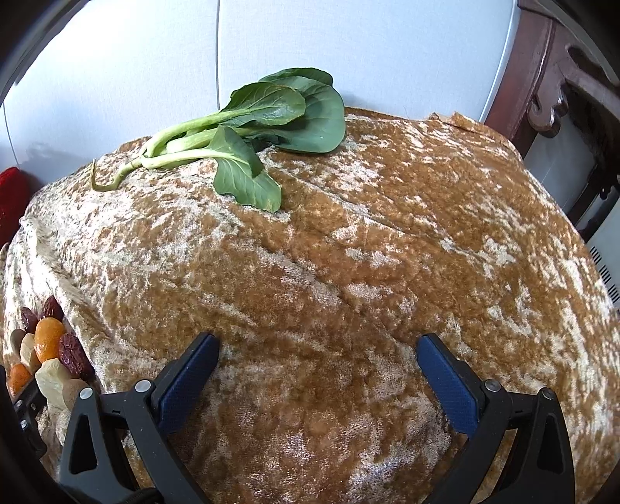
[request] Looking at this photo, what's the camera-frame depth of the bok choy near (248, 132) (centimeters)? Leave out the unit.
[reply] 17.3
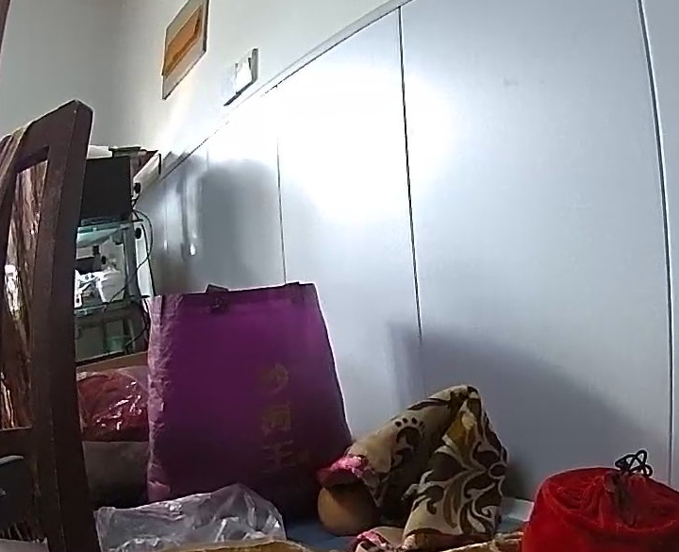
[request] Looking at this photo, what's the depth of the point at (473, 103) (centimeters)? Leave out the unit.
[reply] 73.2
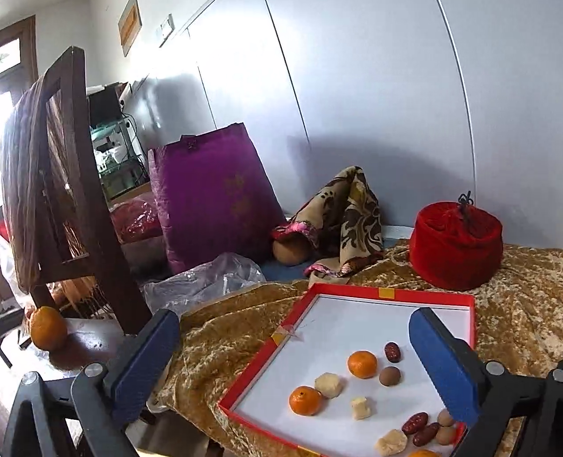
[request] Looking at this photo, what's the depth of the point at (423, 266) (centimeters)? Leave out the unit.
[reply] 39.2
